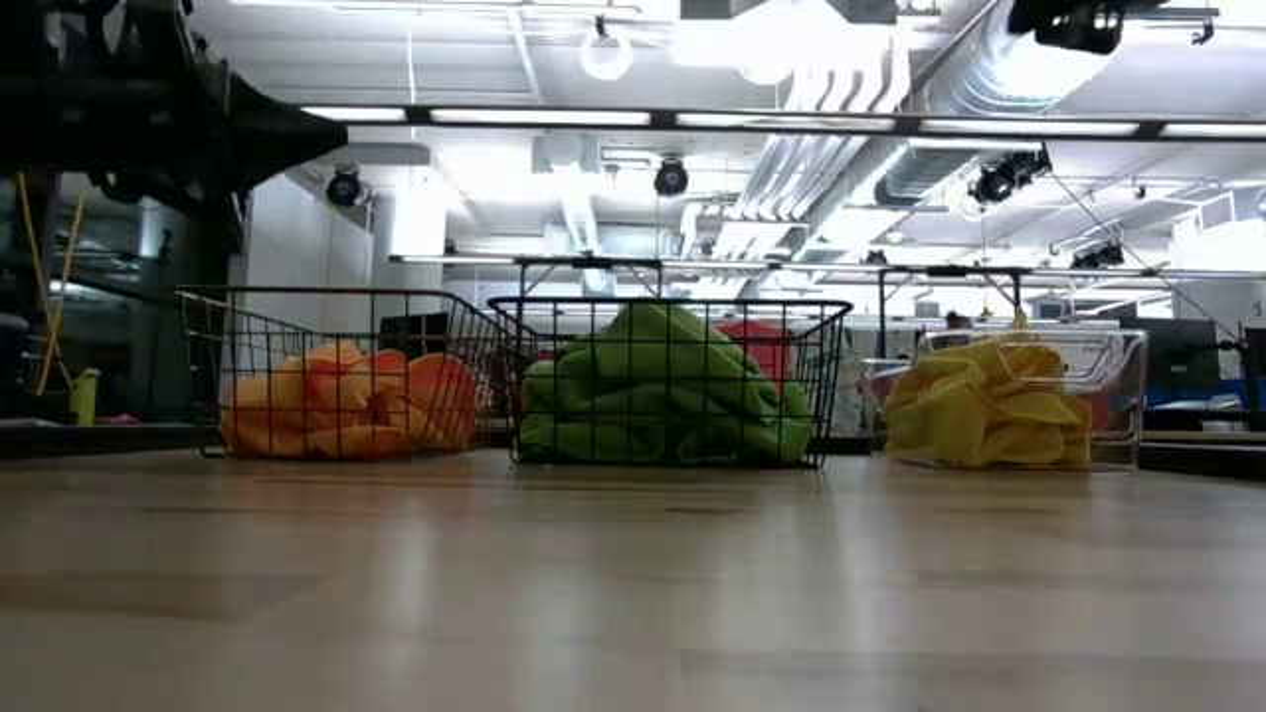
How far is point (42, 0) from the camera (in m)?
0.382
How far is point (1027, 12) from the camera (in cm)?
39.8
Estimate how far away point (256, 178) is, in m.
0.424
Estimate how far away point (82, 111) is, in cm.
36.5
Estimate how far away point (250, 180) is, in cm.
42.3
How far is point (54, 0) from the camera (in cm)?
39.1
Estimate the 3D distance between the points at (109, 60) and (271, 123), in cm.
9.5
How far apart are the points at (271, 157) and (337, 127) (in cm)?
4.6
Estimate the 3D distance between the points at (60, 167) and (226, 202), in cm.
9.2
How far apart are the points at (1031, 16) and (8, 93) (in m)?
0.598
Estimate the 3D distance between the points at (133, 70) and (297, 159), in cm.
9.8
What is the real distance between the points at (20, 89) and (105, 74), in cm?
4.6
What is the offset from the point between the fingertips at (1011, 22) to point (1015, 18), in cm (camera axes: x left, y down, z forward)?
0.1, 0.0, -0.5
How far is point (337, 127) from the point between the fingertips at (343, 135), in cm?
0.6
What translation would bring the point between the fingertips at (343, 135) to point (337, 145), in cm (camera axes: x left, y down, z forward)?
0.3, 0.8, -0.3
